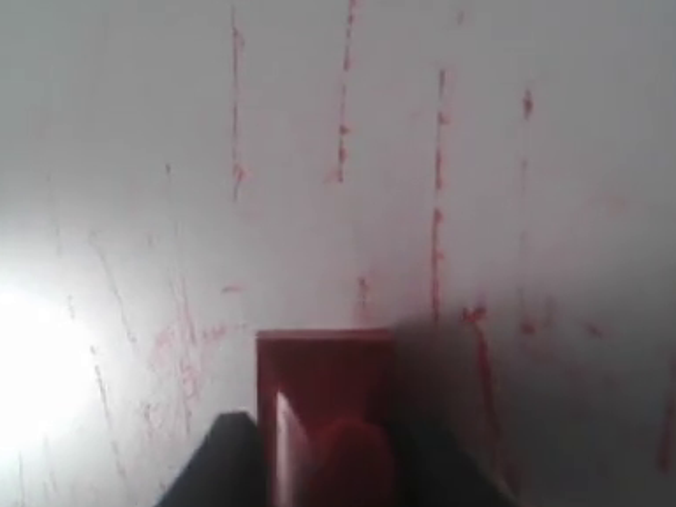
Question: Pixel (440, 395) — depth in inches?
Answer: 5.1 in

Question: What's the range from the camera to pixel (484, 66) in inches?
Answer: 4.8 in

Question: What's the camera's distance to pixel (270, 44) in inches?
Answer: 5.9 in

